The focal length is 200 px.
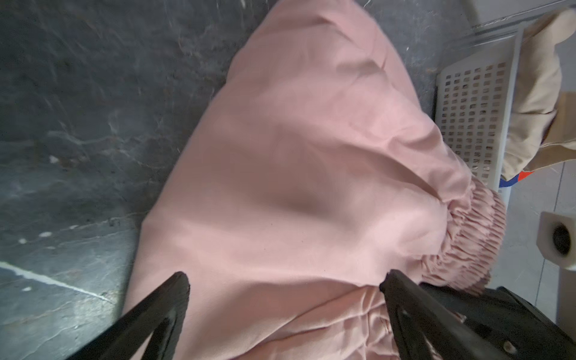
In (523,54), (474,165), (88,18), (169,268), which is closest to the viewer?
(88,18)

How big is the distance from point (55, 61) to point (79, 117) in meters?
0.024

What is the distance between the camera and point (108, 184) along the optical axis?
0.110 meters

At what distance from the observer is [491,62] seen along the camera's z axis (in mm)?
306

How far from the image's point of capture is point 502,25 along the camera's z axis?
49.2 cm

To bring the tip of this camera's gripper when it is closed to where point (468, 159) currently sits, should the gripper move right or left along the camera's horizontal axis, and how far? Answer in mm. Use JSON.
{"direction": "right", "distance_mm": 313}

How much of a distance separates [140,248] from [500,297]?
9.42 inches

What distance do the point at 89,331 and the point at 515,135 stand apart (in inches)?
19.58

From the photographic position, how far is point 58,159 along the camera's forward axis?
0.319 feet

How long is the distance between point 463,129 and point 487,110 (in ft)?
0.131

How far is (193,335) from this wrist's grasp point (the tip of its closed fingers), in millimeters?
98

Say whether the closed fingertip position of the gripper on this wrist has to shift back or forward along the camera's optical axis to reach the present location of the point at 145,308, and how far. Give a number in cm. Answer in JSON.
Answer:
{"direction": "back", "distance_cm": 2.2}

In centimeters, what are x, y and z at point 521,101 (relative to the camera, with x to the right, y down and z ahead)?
(32.6, -9.1, 28.0)

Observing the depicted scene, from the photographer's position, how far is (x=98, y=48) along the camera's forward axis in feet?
0.332

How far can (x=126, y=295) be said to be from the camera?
0.121m

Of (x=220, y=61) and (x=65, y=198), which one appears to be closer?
(x=65, y=198)

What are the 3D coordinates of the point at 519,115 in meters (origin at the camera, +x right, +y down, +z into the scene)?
(0.330, -0.075, 0.286)

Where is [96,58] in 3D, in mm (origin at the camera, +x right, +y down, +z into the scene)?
(-96, -53, 101)

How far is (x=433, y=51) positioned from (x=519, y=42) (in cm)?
10.8

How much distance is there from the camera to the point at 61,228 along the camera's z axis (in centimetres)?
10.1

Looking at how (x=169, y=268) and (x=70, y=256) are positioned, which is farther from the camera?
(x=169, y=268)

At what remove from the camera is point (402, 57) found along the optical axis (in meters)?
0.293

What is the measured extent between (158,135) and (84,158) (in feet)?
0.114

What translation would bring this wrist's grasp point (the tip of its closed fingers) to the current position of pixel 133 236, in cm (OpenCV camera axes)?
(-9.1, -1.5, 2.6)

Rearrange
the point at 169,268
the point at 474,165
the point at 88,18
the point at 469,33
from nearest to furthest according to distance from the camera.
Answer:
the point at 88,18 → the point at 169,268 → the point at 474,165 → the point at 469,33

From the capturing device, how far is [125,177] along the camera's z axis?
11.4 cm

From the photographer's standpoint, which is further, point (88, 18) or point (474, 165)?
point (474, 165)
